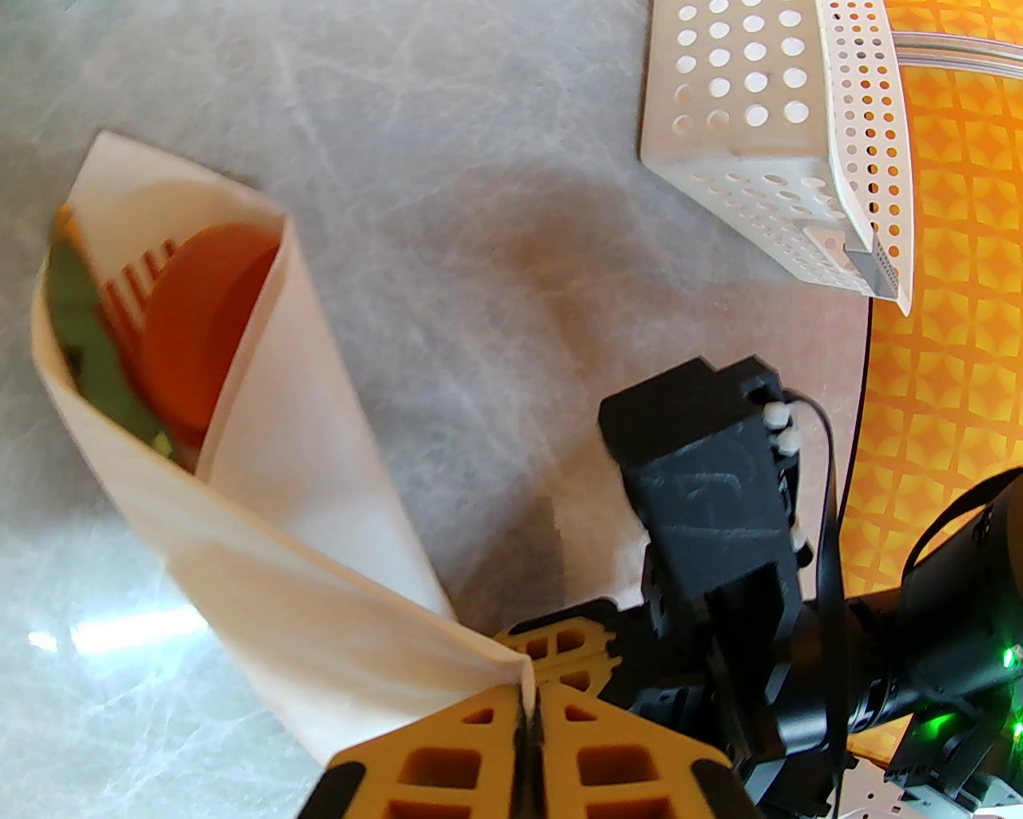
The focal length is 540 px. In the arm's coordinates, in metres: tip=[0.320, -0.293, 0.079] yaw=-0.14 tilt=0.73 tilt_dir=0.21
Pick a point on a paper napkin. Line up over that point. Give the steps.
Paper napkin: pixel (318, 497)
Where the gripper would land: (360, 574)
Error right in the picture ≈ -0.008 m
Error up in the picture ≈ 0.022 m
Picture right, in the arm's axes = (cos(yaw), sin(yaw)) = (cos(-0.14), sin(-0.14)) = (0.990, -0.140)
Picture up, in the arm's axes = (-sin(yaw), cos(yaw)) = (0.140, 0.990)
Move = error right × picture right + error up × picture up = -0.008 × (0.990, -0.140) + 0.022 × (0.140, 0.990) = (-0.005, 0.023) m
Target = tip + move = (0.320, -0.293) + (-0.005, 0.023) = (0.315, -0.270) m
Length of the move = √((-0.005)² + 0.023²) = 0.024 m
Lined up before the move (within 0.02 m)? 0.024 ≥ 0.02, so no
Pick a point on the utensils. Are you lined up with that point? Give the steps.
Utensils: pixel (189, 343)
Where the gripper would land: (360, 574)
Error right in the picture ≈ -0.035 m
Error up in the picture ≈ 0.060 m
Picture right, in the arm's axes = (cos(yaw), sin(yaw)) = (cos(-0.14), sin(-0.14)) = (0.990, -0.140)
Picture up, in the arm's axes = (-sin(yaw), cos(yaw)) = (0.140, 0.990)
Move = error right × picture right + error up × picture up = -0.035 × (0.990, -0.140) + 0.060 × (0.140, 0.990) = (-0.026, 0.064) m
Target = tip + move = (0.320, -0.293) + (-0.026, 0.064) = (0.294, -0.229) m
Length of the move = √((-0.026)² + 0.064²) = 0.069 m
Lined up (within 0.02 m)? 0.069 ≥ 0.02, so no
